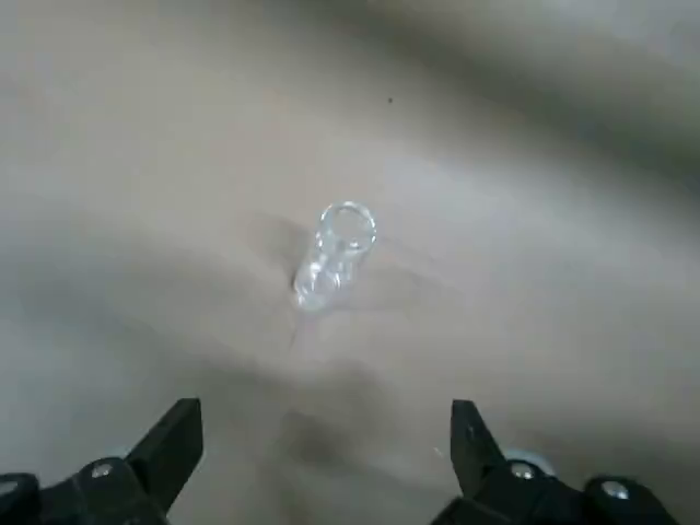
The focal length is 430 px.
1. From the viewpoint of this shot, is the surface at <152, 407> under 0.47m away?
Yes
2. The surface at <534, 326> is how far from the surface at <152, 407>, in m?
Roughly 0.219m
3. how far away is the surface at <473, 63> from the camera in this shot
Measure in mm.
Roughly 356mm
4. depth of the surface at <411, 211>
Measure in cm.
Roughly 27.7cm
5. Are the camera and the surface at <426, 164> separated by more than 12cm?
Yes
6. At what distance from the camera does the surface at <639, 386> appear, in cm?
Roughly 26.3cm
